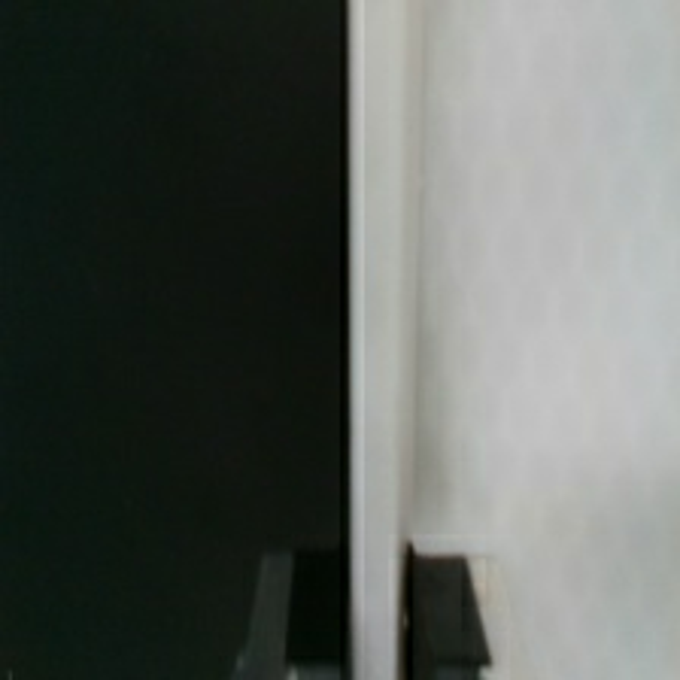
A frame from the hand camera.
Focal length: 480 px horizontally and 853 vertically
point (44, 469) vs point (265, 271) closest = point (265, 271)
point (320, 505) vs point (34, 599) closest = point (320, 505)
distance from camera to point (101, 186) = 10.1 cm
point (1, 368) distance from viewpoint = 11.7 cm
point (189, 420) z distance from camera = 10.6 cm
